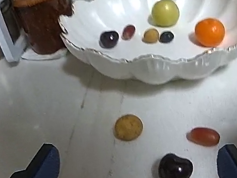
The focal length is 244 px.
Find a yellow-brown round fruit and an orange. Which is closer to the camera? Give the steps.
Yellow-brown round fruit: pixel (128, 127), depth ~ 23.2 cm
Orange: pixel (209, 32), depth ~ 32.9 cm
Depths: 23.2 < 32.9
Closer: yellow-brown round fruit
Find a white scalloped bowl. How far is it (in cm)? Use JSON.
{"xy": [165, 70], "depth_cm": 24.6}
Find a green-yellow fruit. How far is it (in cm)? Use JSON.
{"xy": [165, 13], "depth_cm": 39.0}
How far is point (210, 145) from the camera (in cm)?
22.4
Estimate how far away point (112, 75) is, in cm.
27.4
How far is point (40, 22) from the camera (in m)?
0.352
